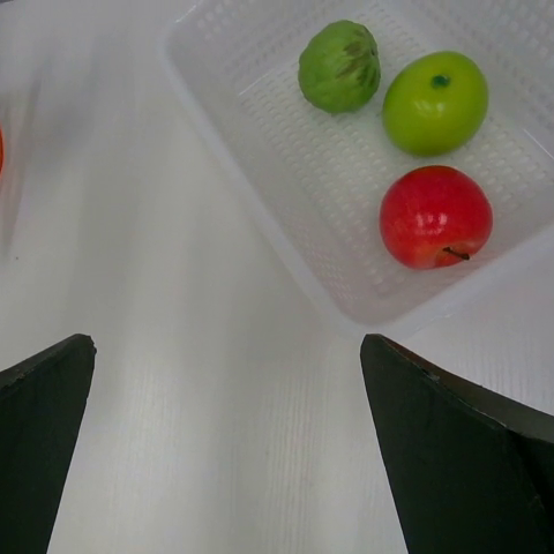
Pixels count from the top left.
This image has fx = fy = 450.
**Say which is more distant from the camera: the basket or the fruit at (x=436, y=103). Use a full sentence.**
For the basket versus the fruit at (x=436, y=103), the deeper object is the basket.

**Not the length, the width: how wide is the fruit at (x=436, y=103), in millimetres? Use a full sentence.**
Side to side, the width of the fruit at (x=436, y=103) is about 77 millimeters.

